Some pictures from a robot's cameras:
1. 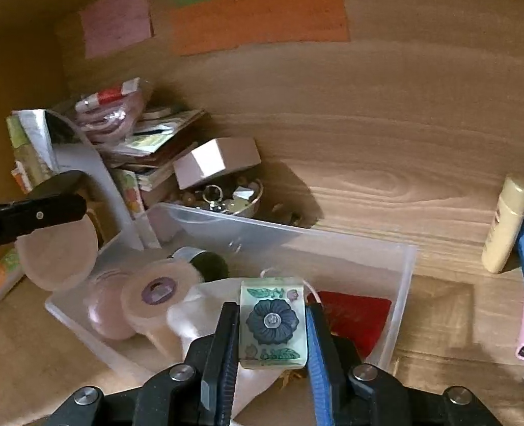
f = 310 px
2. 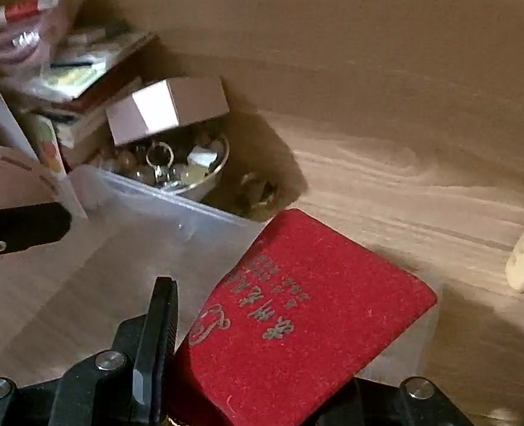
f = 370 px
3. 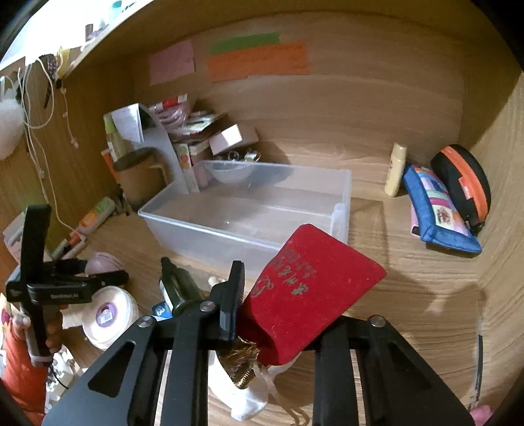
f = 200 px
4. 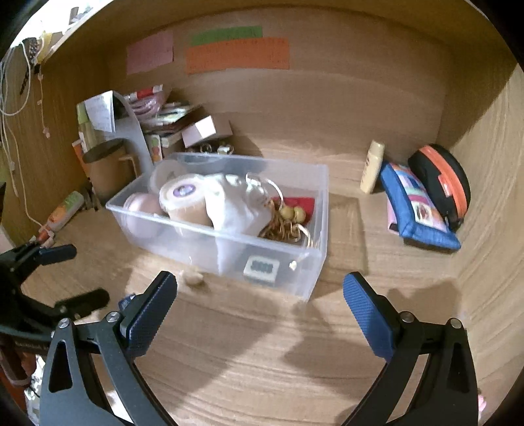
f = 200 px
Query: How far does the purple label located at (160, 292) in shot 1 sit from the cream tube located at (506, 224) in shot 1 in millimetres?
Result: Approximately 311 mm.
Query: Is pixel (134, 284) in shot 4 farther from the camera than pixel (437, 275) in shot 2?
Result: No.
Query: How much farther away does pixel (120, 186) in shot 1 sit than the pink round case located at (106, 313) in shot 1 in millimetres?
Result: Approximately 116 mm.
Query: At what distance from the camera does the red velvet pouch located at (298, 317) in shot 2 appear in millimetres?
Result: Approximately 88 mm.
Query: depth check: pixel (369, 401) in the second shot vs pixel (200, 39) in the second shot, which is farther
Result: Pixel (200, 39) in the second shot.
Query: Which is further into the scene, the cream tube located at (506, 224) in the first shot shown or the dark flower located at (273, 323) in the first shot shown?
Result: The cream tube.
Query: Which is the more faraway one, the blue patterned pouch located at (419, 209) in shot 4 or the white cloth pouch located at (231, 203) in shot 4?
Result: The blue patterned pouch.
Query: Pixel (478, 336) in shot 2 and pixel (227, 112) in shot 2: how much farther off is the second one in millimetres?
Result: Approximately 75 mm.
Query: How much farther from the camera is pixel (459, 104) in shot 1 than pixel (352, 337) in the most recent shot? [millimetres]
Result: 86 mm.
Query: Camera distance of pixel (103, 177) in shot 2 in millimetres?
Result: Approximately 249 mm.
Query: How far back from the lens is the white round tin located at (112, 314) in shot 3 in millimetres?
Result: Approximately 137 mm.
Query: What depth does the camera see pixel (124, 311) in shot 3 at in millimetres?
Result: Approximately 141 mm.
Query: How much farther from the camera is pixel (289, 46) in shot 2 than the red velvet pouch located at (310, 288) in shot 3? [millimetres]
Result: 177 mm.
